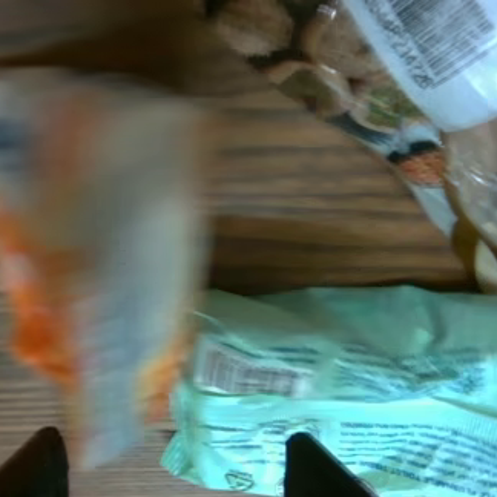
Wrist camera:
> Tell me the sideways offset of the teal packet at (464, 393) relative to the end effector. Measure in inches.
right by 2.8 inches
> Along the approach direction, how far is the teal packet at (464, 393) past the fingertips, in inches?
1.2 inches
